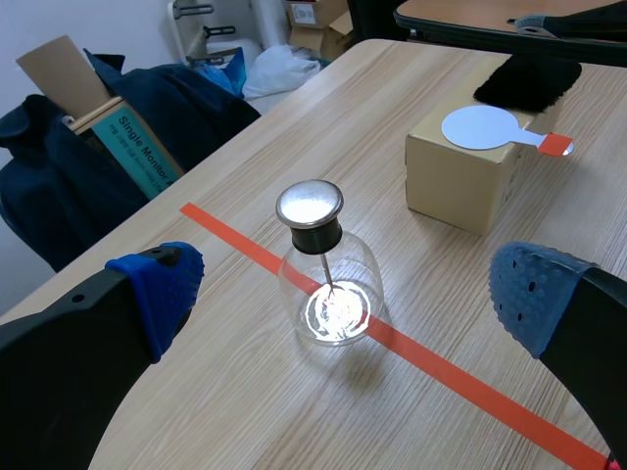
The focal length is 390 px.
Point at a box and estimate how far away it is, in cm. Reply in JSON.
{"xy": [316, 14], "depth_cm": 203.1}
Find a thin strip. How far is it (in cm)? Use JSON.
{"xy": [571, 450], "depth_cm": 27.7}
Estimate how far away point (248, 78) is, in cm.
232.8
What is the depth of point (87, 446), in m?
0.073
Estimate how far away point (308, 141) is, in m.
0.594
